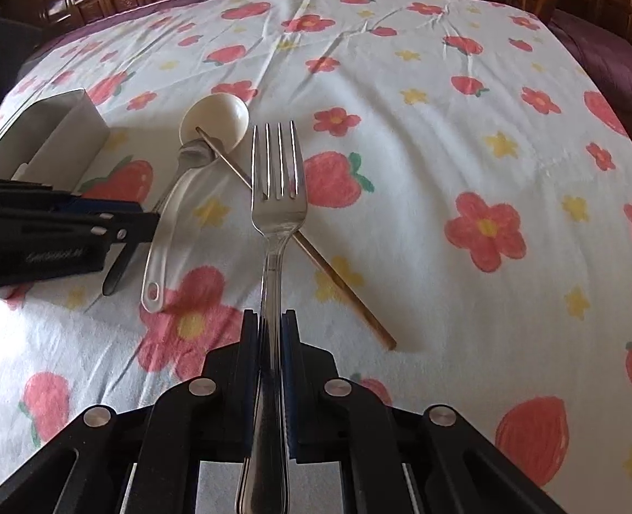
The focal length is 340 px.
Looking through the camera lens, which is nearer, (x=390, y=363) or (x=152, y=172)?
(x=390, y=363)

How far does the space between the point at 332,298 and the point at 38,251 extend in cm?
13.8

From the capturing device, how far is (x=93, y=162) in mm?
255

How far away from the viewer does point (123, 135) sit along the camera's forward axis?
0.882 ft

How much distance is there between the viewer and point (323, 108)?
25.4 cm

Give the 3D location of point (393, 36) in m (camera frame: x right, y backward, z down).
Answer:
(0.097, -0.318, -0.245)

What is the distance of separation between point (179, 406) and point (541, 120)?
326 mm

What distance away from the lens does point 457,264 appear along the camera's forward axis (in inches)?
6.97

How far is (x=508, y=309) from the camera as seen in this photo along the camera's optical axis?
0.530ft

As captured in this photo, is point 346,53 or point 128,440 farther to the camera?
point 346,53

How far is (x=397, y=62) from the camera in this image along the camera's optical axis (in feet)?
0.94

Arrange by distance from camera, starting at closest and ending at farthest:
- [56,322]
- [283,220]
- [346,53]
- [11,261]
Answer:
[11,261] < [283,220] < [56,322] < [346,53]

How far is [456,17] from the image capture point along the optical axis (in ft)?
1.15

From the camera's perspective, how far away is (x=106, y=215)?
0.493ft

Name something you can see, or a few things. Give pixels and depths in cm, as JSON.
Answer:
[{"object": "strawberry-and-flower cloth", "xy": [463, 132], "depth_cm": 22.9}, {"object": "metal fork", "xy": [277, 186], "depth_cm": 16.0}]

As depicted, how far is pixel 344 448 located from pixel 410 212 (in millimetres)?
154

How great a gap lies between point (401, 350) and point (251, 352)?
88 mm

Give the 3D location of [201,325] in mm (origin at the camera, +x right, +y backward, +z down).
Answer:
(-60, -171, 37)
